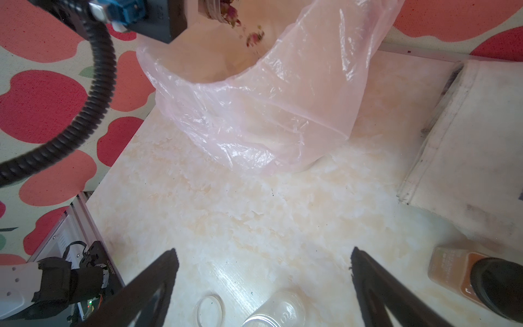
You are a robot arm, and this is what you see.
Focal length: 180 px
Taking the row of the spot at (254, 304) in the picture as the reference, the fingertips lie above it.
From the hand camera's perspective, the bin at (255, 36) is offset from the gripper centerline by 5 in up.
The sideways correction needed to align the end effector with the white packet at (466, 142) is 10 in to the right.
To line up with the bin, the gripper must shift left.
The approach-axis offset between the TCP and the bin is 12 in.
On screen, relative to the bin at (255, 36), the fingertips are lower.
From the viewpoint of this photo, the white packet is 9 in away.
